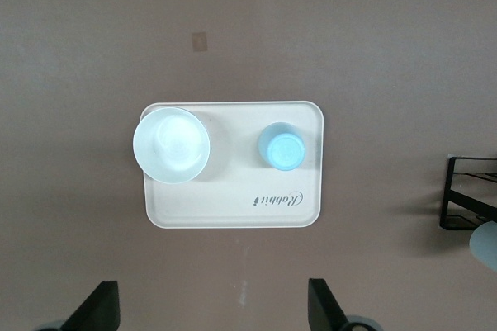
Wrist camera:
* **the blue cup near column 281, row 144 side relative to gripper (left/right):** Right.
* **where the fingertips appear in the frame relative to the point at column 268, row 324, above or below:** Above.
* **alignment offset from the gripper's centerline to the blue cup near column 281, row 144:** Right: 7.5cm, up: 6.4cm.
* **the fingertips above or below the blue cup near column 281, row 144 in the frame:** Below.
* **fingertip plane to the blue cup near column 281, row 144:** 29.8cm.
